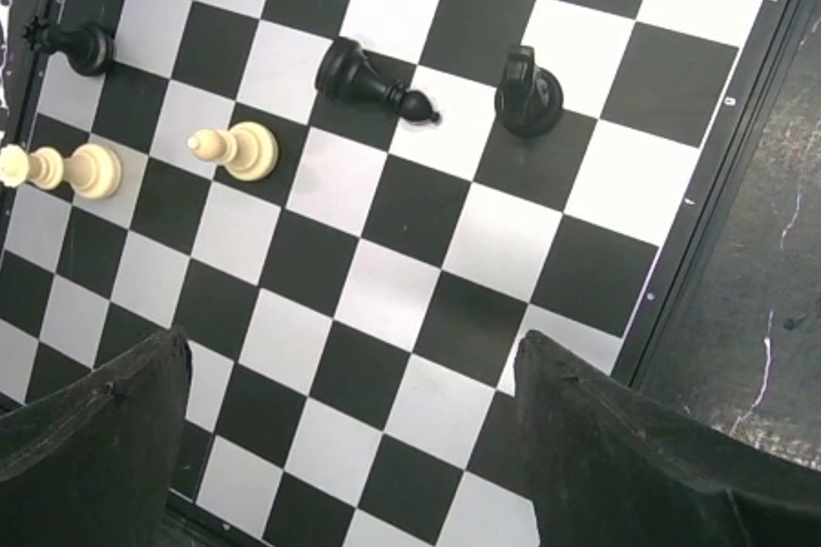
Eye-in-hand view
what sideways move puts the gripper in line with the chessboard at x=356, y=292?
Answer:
0.002 metres to the right
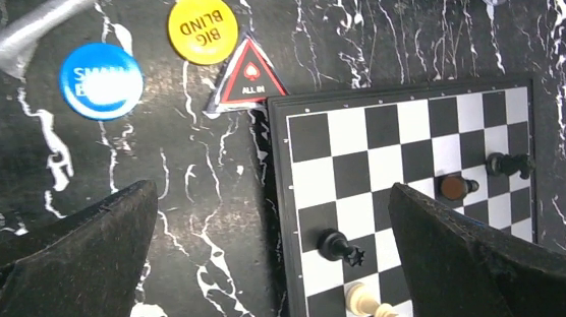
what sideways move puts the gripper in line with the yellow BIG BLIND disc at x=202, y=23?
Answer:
0.052 metres to the left
